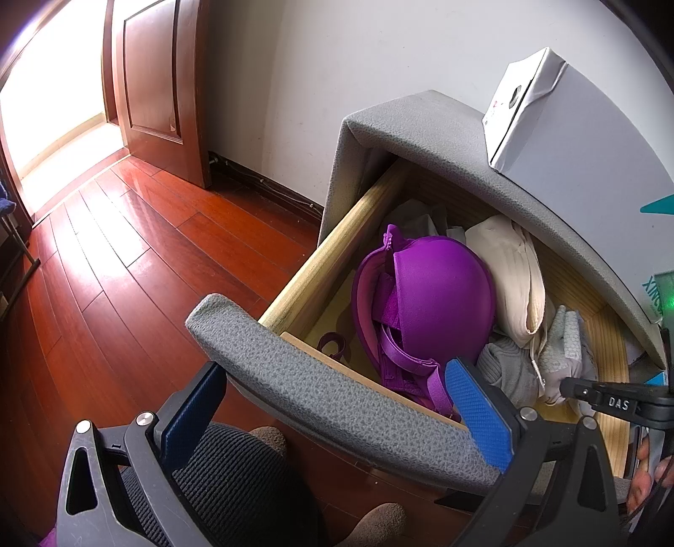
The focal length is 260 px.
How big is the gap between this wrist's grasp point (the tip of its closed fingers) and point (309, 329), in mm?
74

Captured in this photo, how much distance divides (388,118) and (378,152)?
0.033 meters

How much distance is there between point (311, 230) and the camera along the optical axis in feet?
3.023

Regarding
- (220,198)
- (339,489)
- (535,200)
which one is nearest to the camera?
(535,200)

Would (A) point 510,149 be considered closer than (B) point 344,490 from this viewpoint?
Yes

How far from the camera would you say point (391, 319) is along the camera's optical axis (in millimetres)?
175

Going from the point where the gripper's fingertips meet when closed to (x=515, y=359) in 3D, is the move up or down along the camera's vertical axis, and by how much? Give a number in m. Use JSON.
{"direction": "down", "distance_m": 0.029}

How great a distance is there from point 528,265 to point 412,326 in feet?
0.445

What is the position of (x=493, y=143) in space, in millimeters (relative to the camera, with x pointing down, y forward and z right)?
(-124, 171, 138)

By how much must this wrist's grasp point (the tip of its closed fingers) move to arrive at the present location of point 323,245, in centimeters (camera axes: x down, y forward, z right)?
(-6.2, 4.4, -0.8)

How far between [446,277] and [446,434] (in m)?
0.110

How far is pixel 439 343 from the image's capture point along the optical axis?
167mm

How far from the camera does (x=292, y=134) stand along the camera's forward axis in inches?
28.56

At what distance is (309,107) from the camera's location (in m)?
0.630

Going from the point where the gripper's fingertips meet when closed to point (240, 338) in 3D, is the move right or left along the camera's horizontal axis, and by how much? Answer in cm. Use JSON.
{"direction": "left", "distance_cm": 3.9}

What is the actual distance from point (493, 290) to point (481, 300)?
0.111 ft

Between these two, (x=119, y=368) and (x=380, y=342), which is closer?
(x=380, y=342)

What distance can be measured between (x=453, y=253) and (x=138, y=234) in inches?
41.67

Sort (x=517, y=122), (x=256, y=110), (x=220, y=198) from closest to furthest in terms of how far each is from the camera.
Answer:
(x=517, y=122), (x=256, y=110), (x=220, y=198)

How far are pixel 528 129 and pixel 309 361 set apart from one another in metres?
0.209

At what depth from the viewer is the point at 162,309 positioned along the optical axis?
2.184ft

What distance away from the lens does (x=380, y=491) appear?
19.07 inches

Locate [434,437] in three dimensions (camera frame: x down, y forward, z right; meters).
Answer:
(0.060, 0.085, 0.039)

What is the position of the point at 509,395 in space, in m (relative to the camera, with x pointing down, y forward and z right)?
(0.093, 0.170, 0.148)

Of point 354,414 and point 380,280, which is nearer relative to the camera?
point 354,414

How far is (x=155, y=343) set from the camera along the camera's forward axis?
609 mm

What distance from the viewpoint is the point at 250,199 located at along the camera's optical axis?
0.959m
